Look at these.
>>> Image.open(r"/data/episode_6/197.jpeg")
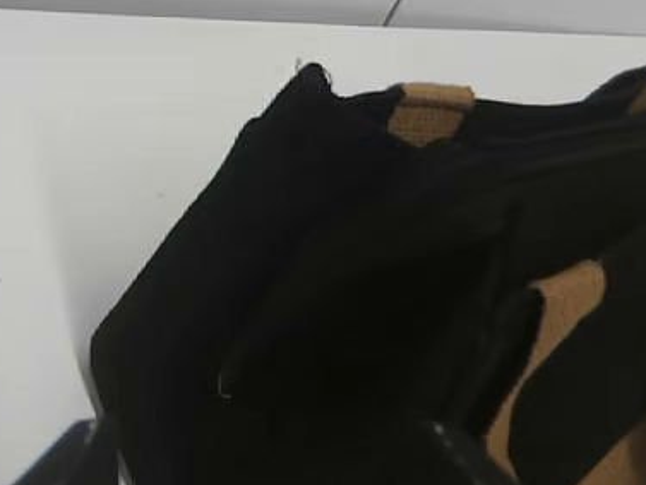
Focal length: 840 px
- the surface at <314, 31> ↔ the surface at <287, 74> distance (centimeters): 6.3
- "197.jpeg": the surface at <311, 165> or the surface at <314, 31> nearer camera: surface at <311, 165>
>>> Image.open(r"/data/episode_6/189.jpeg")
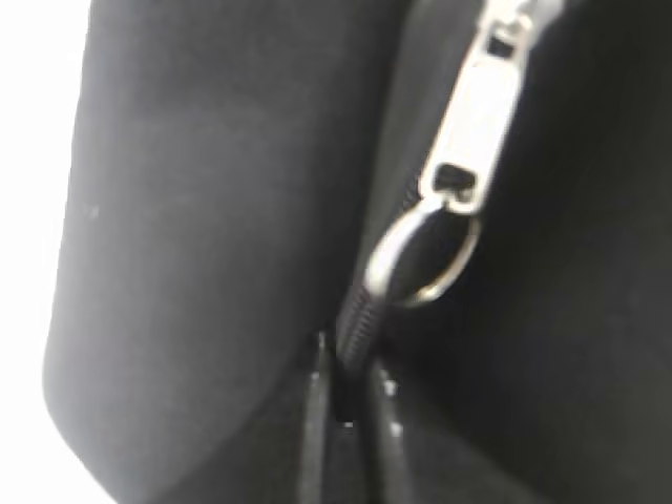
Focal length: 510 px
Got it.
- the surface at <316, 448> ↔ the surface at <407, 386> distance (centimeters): 2.4
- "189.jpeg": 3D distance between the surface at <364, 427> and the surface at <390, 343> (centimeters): 2.3
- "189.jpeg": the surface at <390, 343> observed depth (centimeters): 11.6
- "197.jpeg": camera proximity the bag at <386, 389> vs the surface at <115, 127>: bag at <386, 389>
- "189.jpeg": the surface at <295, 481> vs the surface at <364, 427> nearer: surface at <295, 481>
